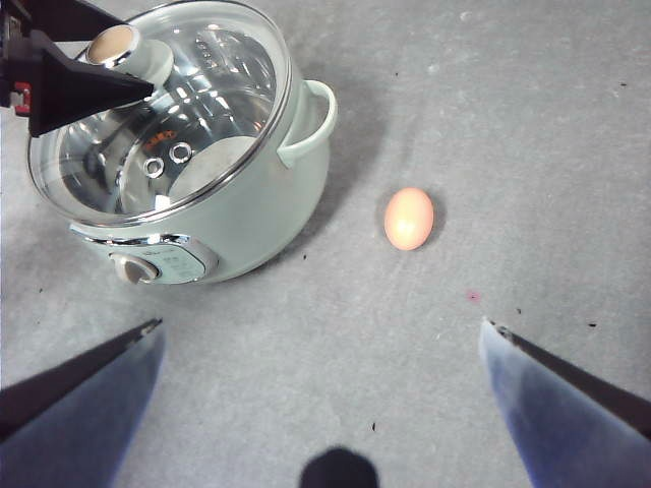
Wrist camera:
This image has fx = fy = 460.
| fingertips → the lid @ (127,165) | 38 cm |
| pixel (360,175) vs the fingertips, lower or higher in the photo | Higher |
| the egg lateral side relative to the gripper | Right |
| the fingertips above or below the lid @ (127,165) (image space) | Below |
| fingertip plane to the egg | 26 cm |
